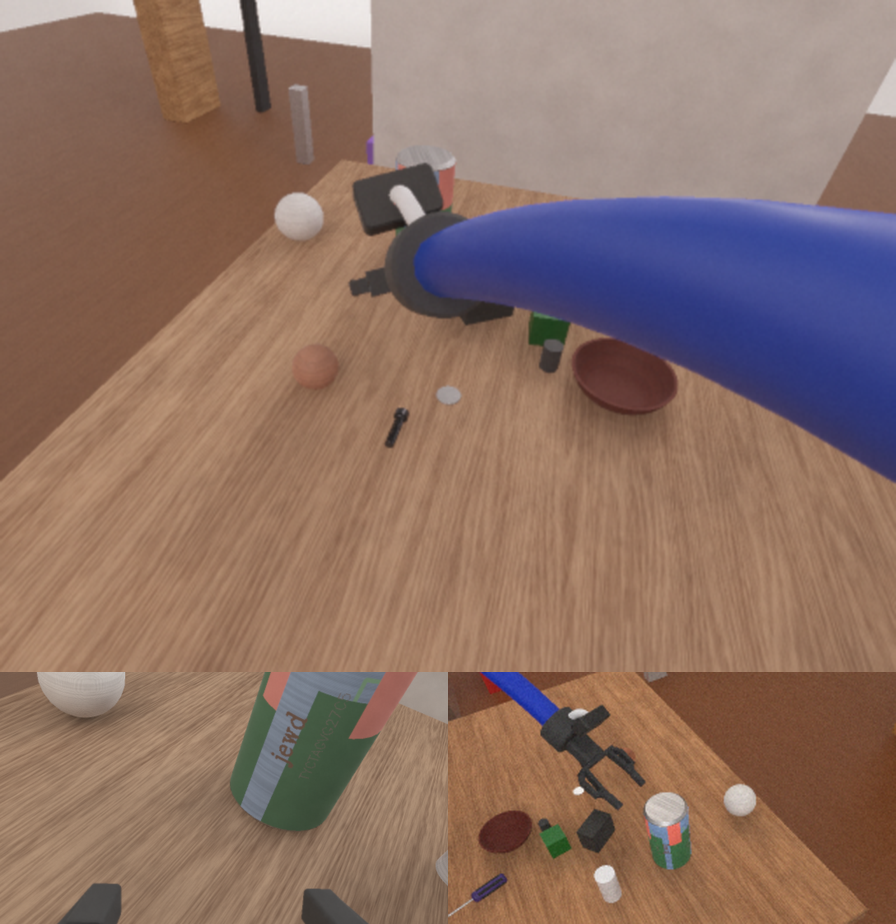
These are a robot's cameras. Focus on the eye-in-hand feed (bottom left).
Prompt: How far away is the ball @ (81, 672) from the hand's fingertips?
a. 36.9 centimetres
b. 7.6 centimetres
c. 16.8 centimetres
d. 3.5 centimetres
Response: c

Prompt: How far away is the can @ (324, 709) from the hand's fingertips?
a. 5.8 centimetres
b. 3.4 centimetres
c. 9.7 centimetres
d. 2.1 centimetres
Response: c

